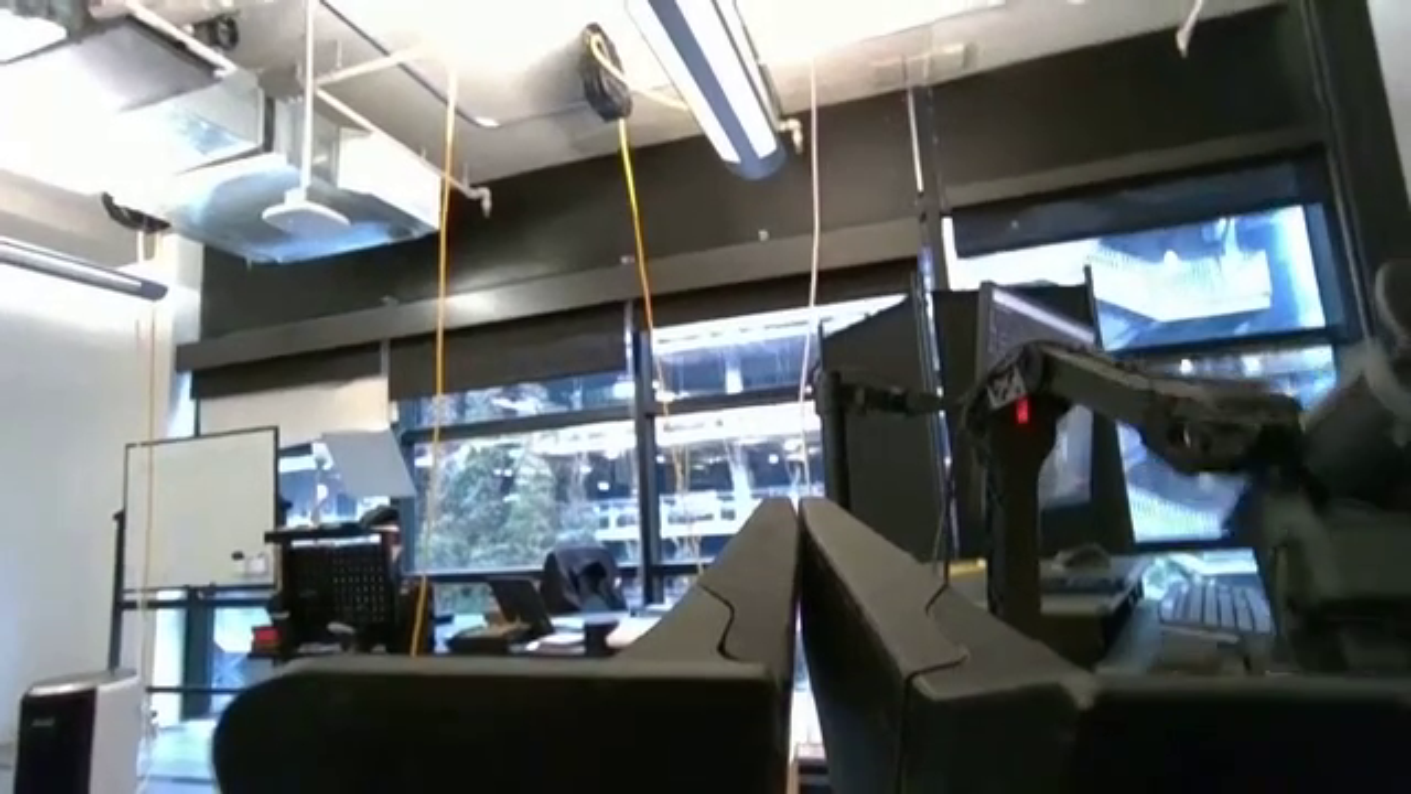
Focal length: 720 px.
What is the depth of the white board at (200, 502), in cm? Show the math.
Actual size: about 80.3 cm
Endpoints: (200, 437), (200, 585)
Size in the image = 585 - 437 = 148 px
Depth = focal length * actual size / size in the image = 720 * 80.3 / 148 = 390.6 cm
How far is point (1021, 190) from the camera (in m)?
3.19
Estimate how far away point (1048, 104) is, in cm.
319.9
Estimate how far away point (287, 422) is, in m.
4.11
